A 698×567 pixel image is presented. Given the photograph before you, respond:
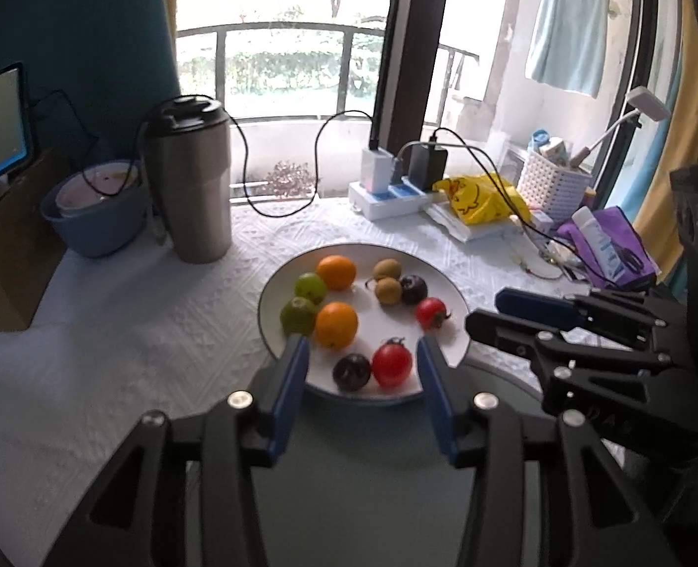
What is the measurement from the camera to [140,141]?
0.682 ft

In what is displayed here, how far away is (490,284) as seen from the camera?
32.3 centimetres

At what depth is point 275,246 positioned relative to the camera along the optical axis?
34.1cm

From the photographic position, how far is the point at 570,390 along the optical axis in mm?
80

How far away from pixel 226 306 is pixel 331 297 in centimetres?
9.9

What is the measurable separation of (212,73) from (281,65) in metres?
0.414

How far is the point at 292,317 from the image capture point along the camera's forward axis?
0.229 m

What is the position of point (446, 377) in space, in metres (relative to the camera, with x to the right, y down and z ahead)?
(0.031, 0.031, 0.091)

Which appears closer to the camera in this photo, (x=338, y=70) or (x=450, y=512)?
(x=450, y=512)

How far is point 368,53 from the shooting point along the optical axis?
1.516 meters

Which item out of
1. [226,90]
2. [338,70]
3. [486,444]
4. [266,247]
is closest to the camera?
[486,444]

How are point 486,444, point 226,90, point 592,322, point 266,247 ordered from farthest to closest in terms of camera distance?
point 226,90 → point 266,247 → point 592,322 → point 486,444

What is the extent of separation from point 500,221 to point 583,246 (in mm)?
138

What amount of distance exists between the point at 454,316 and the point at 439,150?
0.257 metres

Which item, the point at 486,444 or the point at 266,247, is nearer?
the point at 486,444

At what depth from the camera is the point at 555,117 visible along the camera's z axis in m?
1.329

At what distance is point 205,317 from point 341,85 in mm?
1890

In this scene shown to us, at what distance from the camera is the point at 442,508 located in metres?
0.152

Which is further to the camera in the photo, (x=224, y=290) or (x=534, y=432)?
(x=224, y=290)

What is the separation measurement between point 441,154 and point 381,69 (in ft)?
0.645

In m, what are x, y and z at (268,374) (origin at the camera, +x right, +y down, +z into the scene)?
(-0.027, 0.031, 0.096)

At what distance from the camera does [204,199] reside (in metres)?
0.261

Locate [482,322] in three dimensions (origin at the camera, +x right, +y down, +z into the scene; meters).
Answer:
(0.069, 0.021, 0.147)
